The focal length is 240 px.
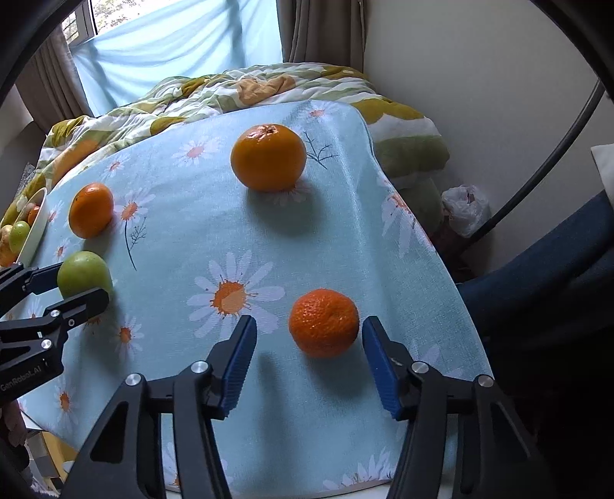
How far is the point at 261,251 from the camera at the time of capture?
0.159 m

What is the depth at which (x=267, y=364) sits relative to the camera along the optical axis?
124 mm

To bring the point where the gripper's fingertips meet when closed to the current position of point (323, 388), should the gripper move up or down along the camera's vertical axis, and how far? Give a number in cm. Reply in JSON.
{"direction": "down", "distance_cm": 3.3}

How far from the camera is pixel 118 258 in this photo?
158 millimetres

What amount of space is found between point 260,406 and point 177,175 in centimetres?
21.9

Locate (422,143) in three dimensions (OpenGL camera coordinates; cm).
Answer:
(22.1, 22.8, -37.3)

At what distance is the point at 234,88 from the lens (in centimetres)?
59.8

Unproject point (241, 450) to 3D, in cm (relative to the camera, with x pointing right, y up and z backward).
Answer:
(-3.7, -10.6, -9.7)

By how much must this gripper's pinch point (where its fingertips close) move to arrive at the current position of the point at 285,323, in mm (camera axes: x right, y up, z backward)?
(-14, 1, -6)

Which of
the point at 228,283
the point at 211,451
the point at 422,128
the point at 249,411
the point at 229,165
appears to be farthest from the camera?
the point at 422,128

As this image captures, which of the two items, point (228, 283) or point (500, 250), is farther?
point (500, 250)

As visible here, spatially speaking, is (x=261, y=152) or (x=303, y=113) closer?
(x=261, y=152)

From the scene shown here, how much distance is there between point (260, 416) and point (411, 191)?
19.37 inches

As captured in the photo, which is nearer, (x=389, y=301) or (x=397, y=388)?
(x=397, y=388)

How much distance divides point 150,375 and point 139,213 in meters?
0.149

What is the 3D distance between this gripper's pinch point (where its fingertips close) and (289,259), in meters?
0.049

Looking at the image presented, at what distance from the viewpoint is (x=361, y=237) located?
16.0 cm

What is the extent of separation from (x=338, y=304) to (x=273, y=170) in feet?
0.339

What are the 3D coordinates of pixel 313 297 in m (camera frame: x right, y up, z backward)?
(0.003, -0.017, -0.115)

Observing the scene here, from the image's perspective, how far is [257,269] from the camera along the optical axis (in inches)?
6.00

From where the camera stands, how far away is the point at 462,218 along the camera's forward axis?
519mm

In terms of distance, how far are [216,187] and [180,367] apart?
150 mm

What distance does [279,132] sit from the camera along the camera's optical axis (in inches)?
5.96

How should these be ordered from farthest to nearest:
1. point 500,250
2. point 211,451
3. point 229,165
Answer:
point 500,250 → point 229,165 → point 211,451

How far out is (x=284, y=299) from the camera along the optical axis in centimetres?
14.3

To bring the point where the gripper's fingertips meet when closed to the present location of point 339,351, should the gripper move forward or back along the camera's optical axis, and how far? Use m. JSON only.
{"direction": "back", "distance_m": 0.020}

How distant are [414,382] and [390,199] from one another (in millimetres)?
92
